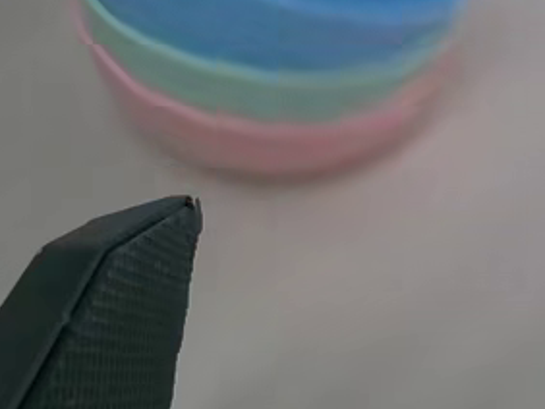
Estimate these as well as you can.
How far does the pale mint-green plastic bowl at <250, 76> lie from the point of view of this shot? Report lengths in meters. 0.231 m
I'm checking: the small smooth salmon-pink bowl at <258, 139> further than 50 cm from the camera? No
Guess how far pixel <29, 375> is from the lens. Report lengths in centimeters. 6.5 cm
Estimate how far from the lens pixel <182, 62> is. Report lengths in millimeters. 234 mm
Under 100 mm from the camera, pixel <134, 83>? No
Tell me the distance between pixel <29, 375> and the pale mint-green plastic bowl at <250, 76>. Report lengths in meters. 0.174 m
